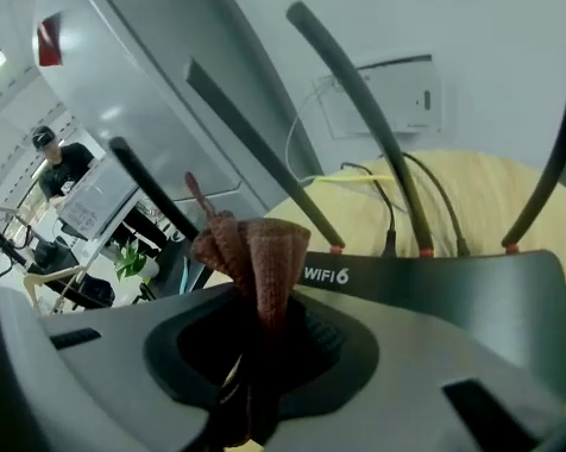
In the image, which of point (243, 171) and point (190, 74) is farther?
point (243, 171)

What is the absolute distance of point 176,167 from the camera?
17.90 inches

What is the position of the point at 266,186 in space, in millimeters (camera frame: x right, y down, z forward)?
(-55, -138, 607)

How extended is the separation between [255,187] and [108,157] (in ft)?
2.807

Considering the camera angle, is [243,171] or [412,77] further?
[243,171]

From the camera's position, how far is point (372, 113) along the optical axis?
0.231ft

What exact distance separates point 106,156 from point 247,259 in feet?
3.625

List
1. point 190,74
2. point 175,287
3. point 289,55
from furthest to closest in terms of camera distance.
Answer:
point 175,287
point 289,55
point 190,74

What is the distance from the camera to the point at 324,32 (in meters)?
0.049

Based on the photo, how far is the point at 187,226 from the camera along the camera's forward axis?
10.9 centimetres

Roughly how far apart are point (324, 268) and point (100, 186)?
3.627 feet

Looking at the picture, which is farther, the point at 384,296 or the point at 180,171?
the point at 180,171

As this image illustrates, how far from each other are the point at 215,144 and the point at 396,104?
0.484 m

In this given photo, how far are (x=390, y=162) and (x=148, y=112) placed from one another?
1.577 ft

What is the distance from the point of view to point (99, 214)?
66.8cm

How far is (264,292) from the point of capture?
87 mm

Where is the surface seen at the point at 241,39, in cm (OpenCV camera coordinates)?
(-14.0, -68.5, 43.4)

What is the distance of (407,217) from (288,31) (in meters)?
0.499

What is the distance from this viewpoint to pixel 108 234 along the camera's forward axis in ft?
2.298

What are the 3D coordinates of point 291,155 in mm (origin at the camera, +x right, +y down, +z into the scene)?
(46, -332, 799)

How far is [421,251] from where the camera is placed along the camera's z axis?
13.9 centimetres

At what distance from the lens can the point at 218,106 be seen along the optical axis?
0.271 ft

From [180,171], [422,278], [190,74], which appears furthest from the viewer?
[180,171]
